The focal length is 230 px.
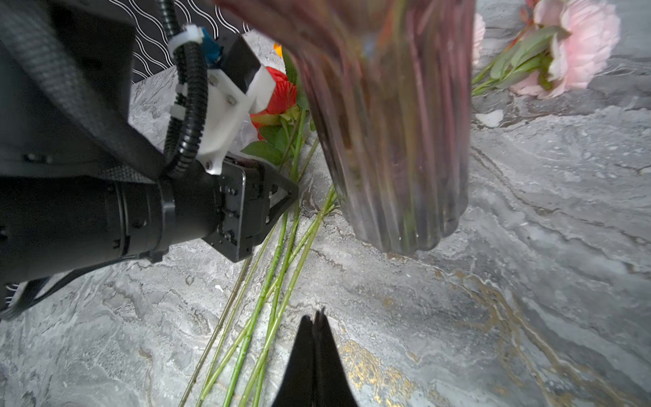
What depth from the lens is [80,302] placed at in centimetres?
35.5

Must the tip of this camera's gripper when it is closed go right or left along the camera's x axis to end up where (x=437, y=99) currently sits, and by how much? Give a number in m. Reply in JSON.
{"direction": "right", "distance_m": 0.042}

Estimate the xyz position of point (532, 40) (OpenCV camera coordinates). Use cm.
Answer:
(17.6, -11.7, 18.1)

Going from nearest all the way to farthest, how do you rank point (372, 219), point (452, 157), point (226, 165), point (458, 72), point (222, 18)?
point (458, 72) → point (452, 157) → point (372, 219) → point (226, 165) → point (222, 18)

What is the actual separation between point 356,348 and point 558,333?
0.136 meters

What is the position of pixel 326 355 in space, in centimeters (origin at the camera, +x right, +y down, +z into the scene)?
(0.4, 4.6, 7.0)

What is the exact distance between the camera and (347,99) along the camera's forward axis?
0.071 m

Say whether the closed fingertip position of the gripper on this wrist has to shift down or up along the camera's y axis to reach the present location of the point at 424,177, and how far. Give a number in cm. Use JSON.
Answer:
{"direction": "up", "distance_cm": 5.9}

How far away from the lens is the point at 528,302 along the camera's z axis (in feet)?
0.523

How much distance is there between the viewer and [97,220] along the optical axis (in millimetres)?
111

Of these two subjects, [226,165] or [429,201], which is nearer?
[429,201]

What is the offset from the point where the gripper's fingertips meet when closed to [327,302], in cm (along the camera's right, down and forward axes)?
(1.4, 4.2, 11.8)

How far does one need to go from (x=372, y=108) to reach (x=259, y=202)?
119mm

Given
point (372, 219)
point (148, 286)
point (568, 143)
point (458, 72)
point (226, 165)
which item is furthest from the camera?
point (148, 286)

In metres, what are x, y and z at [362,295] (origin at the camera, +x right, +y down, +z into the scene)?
(0.044, 0.082, 0.202)

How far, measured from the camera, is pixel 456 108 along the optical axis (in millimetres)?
84

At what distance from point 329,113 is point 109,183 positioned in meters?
0.119

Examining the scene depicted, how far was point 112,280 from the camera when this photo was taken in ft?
1.128

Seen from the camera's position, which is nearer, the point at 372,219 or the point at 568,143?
the point at 372,219

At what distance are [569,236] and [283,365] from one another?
246 mm

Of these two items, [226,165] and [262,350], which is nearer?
[226,165]

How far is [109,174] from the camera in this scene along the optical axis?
0.110 meters

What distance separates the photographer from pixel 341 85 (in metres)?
0.068

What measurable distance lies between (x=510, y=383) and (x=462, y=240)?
9.0 centimetres

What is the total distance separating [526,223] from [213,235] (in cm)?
24.1

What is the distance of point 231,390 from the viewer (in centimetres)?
21.5

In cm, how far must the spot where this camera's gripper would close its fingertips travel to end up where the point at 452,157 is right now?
9.4
